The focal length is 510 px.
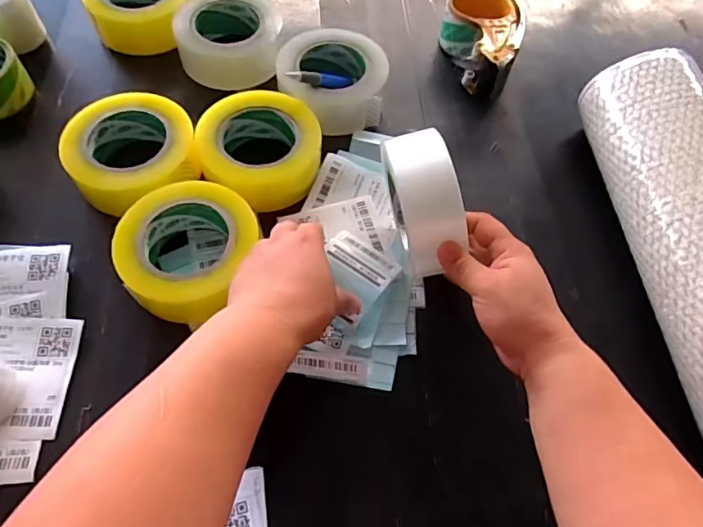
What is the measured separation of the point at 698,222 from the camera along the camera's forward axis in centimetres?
42.9

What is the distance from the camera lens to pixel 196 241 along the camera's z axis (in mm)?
501

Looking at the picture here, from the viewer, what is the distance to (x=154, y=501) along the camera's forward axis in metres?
0.238

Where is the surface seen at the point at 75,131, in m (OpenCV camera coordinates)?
(-0.264, -0.127, 0.492)

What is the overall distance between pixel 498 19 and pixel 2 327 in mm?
608

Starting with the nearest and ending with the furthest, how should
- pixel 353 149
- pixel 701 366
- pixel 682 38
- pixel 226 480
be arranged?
pixel 226 480 → pixel 701 366 → pixel 353 149 → pixel 682 38

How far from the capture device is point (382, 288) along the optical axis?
1.534 feet

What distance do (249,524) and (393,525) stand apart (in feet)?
0.359

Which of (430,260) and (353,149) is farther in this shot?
(353,149)

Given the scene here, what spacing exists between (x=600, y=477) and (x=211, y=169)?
0.410 meters

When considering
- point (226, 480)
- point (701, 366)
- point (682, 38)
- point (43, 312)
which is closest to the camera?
point (226, 480)

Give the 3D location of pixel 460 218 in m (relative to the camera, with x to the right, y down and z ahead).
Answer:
(0.085, -0.035, 0.397)

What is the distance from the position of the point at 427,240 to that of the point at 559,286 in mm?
179

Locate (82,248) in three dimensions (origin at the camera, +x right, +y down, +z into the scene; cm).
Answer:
(-25.8, -1.5, 49.1)

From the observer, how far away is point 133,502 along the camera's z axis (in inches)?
9.04

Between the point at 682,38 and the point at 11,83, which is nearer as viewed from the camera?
the point at 11,83

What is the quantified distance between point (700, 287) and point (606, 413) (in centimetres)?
16.6

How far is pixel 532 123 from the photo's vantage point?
60.2 cm

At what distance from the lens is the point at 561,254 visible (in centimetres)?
52.4

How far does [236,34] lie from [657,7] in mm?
583

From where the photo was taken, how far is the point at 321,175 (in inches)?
20.91

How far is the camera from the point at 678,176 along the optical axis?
0.452 meters

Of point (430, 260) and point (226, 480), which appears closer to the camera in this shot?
point (226, 480)
